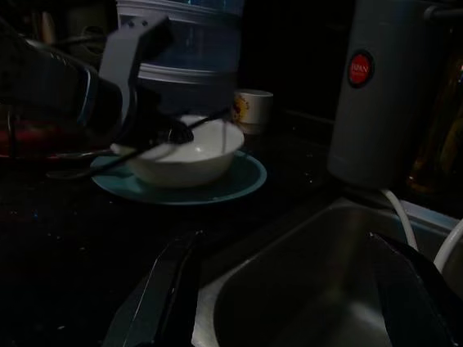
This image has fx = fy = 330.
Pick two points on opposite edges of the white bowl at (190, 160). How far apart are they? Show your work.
True size ≈ 13.7 cm
Endpoints: (145, 182), (243, 136)
Apparent size = √((243 − 145)² + (182 − 136)²) = 108 px
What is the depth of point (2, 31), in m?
0.219
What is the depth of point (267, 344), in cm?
42.1
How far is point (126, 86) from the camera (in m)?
0.293
